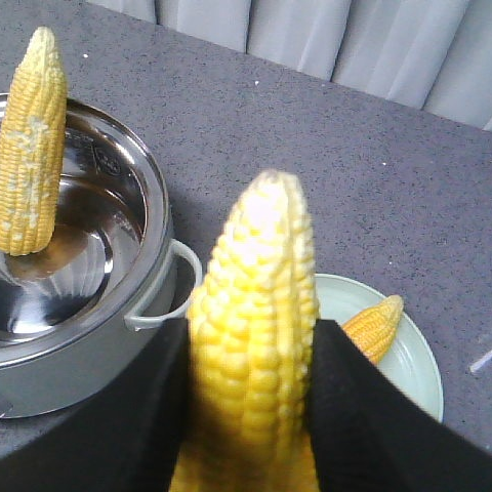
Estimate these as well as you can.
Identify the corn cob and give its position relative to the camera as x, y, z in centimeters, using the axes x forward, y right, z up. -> (38.8, -16.6, 7.6)
